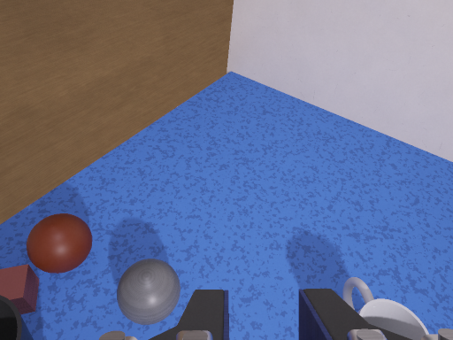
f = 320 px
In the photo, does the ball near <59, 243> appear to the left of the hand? yes
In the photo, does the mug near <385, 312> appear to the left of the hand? no
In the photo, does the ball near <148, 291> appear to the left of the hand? yes
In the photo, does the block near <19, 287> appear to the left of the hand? yes
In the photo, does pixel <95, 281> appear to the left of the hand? yes
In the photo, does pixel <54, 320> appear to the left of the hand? yes
